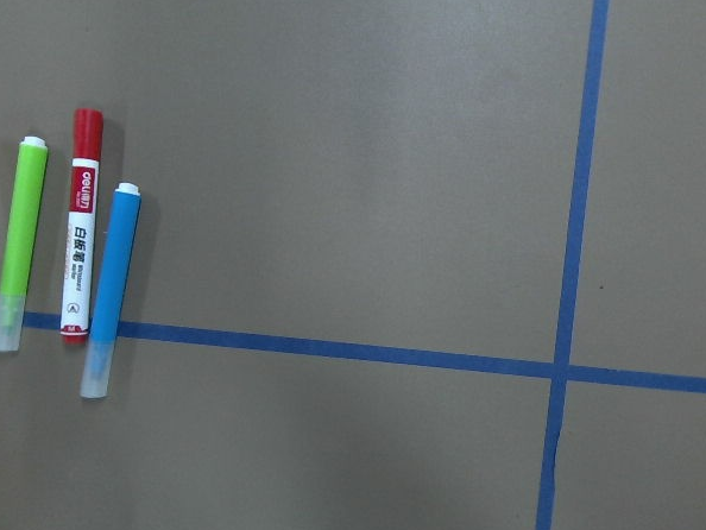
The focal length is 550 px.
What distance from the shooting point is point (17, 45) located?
0.344 m

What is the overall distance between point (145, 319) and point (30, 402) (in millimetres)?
90

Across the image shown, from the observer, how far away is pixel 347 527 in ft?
1.159

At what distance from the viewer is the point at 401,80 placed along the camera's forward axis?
350mm

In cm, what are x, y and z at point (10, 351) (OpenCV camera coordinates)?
(-21.7, 5.5, 34.6)

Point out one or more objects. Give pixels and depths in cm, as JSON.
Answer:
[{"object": "blue pen", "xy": [111, 273], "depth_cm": 33.6}]

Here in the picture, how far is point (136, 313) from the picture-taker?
13.71 inches

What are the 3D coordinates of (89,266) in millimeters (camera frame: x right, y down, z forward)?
(-163, 1, 338)

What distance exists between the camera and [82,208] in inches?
13.12

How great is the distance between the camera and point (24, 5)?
13.52 inches

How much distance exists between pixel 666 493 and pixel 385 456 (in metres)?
0.185

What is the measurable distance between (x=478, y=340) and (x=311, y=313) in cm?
10.8

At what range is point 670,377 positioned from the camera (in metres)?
0.357

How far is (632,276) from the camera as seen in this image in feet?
1.166

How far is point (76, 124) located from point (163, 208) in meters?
0.072
